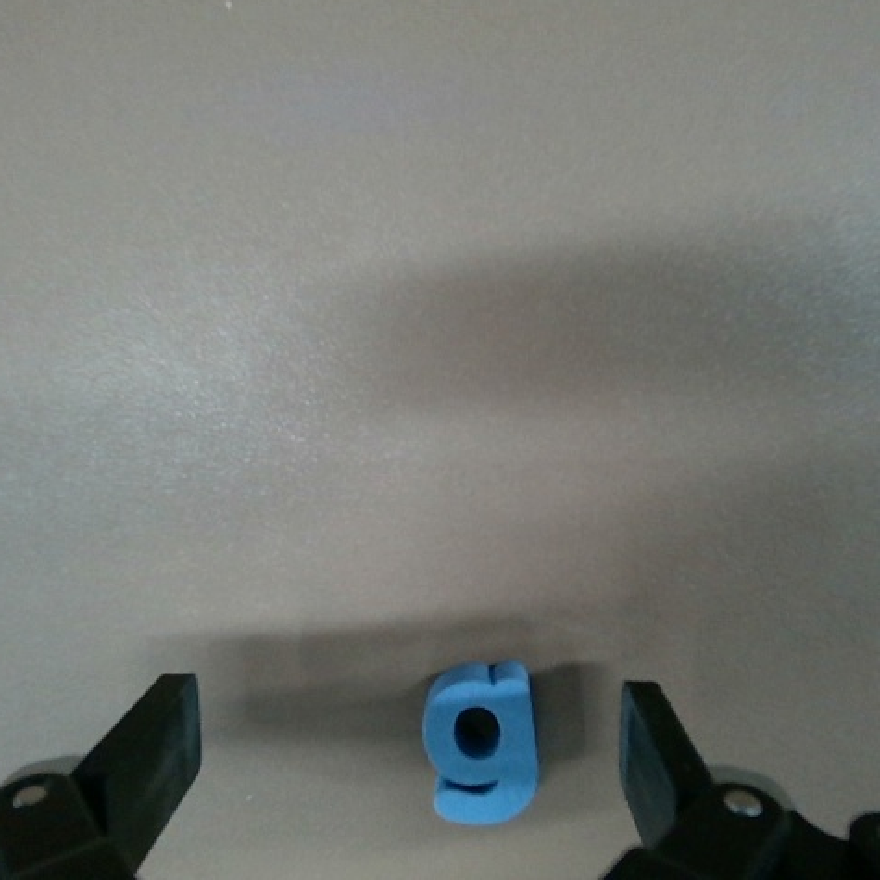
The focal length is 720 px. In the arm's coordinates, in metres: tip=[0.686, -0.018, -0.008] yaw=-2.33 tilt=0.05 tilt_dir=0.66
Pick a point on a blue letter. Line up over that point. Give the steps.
Blue letter: pixel (477, 730)
Where the gripper would land: (410, 714)
Gap right in the picture ≈ 0.016 m
Gap up in the picture ≈ 0.000 m
Picture right, in the arm's axes = (cos(yaw), sin(yaw)) = (cos(-2.33), sin(-2.33)) = (-0.688, -0.725)
Picture up, in the arm's axes = (-sin(yaw), cos(yaw)) = (0.725, -0.688)
Move = gap right * picture right + gap up * picture up = 0.016 * (-0.688, -0.725) + 0.000 * (0.725, -0.688) = (-0.011, -0.012) m
Target = tip + move = (0.686, -0.018) + (-0.011, -0.012) = (0.675, -0.030) m
Length of the move = sqrt((-0.011)^2 + (-0.012)^2) = 0.016 m
Lined up already (within 0.02 m)? 0.016 < 0.02, so yes
